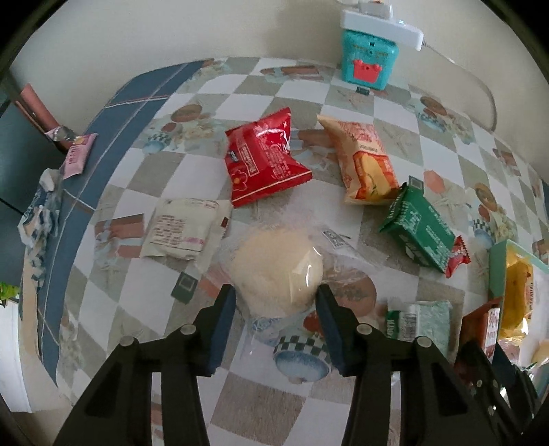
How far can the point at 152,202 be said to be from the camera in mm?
200

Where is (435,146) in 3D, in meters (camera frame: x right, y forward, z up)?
(0.211, 0.196, 0.116)

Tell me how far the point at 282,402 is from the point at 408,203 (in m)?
0.182

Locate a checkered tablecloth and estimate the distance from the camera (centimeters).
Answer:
(295,405), 12.8 centimeters

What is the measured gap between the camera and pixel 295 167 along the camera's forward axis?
159mm

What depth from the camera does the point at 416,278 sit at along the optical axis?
0.498ft

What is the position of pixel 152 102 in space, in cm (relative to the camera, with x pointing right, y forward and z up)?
(-21.8, 27.8, 24.0)

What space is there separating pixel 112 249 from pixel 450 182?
0.400 meters

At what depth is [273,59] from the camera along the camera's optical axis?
28.2cm

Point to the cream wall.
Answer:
(137, 38)

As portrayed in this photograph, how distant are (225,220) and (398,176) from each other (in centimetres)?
17.7

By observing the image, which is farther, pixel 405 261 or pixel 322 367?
pixel 405 261

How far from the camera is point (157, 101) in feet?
0.909

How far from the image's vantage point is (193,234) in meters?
0.163

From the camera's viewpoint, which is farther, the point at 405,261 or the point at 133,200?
the point at 133,200

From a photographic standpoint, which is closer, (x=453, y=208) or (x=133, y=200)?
(x=453, y=208)

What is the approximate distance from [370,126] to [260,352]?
22.6 centimetres

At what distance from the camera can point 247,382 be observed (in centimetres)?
13.8

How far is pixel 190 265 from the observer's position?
0.572 feet
